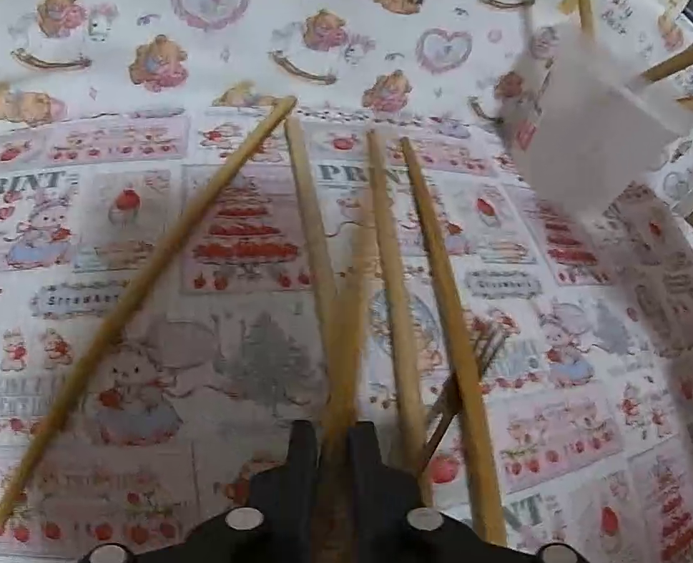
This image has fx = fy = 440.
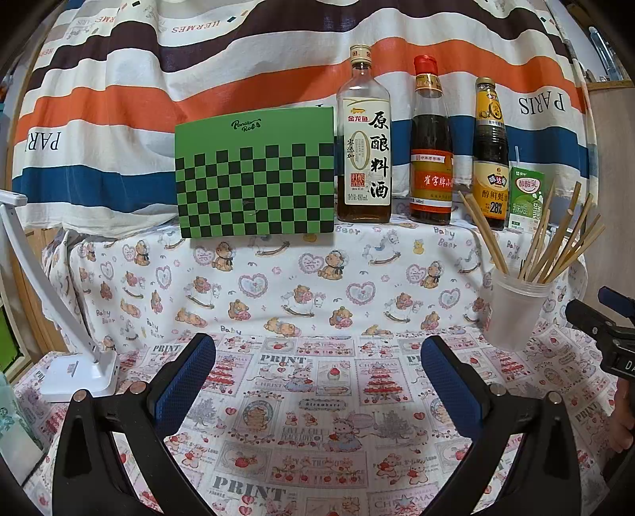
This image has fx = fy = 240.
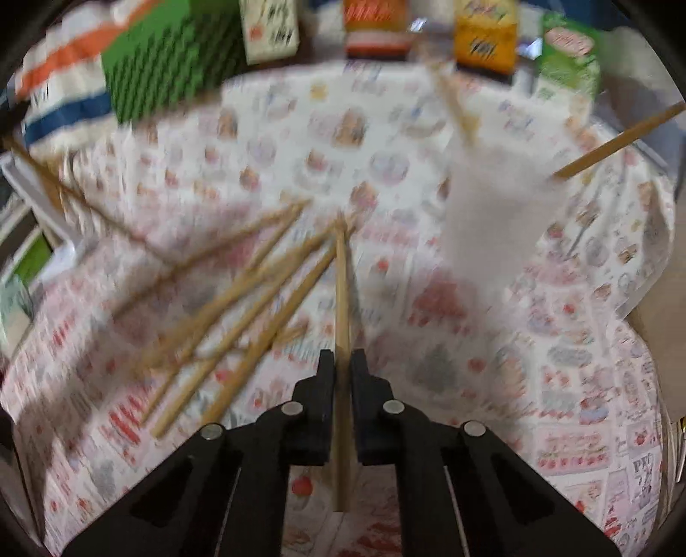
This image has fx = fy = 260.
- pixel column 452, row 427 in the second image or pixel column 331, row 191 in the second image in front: pixel column 452, row 427 in the second image
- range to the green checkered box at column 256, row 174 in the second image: 0.227 m
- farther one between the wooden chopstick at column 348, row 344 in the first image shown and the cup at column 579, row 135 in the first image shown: the cup
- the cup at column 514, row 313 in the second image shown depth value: 0.227 m
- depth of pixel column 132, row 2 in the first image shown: 0.153 m
